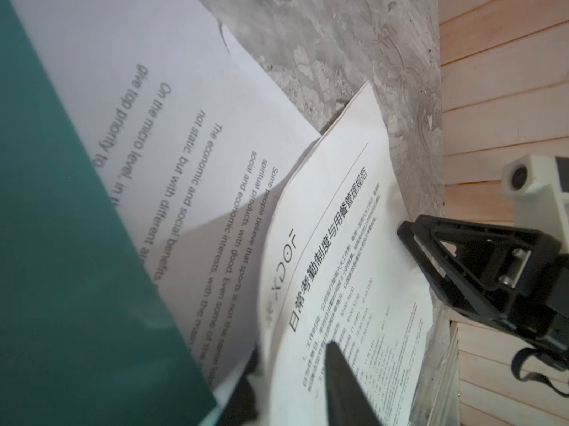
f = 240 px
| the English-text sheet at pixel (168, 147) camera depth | 80 millimetres. |
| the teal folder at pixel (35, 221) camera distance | 59 millimetres. |
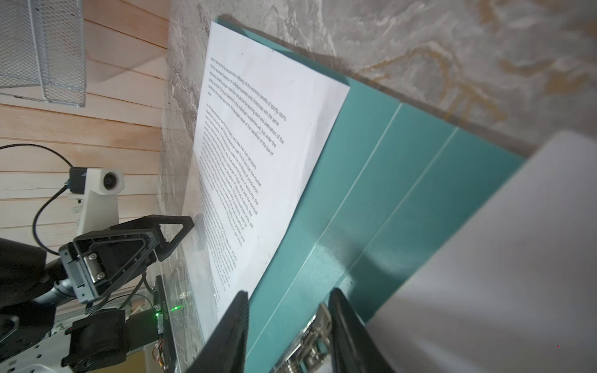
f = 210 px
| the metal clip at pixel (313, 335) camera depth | 109 millimetres. |
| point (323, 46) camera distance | 108 millimetres. |
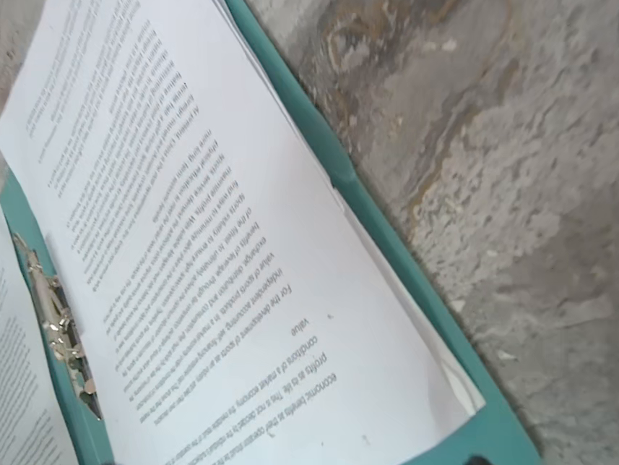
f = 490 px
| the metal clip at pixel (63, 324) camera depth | 316 millimetres. |
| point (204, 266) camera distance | 212 millimetres. |
